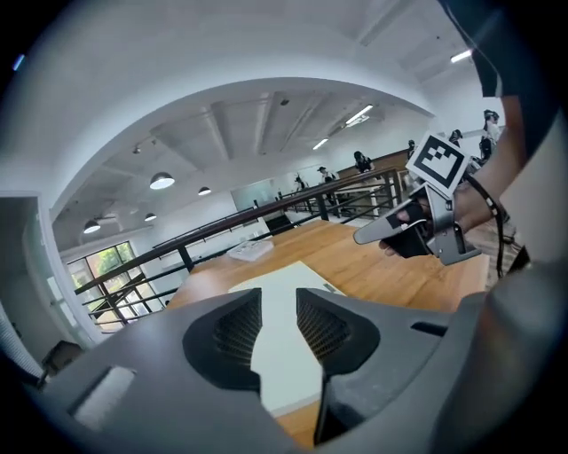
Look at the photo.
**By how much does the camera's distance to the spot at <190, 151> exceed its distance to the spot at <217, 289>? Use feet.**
approximately 10.9ft

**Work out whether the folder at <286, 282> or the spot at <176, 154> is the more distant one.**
the spot at <176, 154>

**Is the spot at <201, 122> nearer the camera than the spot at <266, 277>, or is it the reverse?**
the spot at <266, 277>

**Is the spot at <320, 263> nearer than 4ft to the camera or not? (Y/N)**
Y

